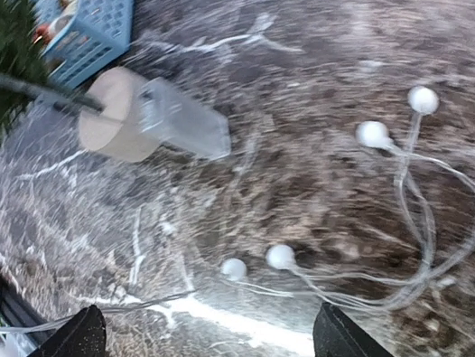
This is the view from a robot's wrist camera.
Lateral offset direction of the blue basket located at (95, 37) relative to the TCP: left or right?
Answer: It's left for the blue basket.
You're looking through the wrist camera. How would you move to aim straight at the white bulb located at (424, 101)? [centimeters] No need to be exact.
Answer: About 13 cm right and 6 cm up.
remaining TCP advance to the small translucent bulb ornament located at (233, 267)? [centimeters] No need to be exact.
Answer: 10 cm ahead.
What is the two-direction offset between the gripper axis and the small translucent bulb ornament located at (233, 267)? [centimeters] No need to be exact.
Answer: Go 2 cm right and 6 cm down.
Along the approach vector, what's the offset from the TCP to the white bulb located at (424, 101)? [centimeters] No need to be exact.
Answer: 9 cm more.
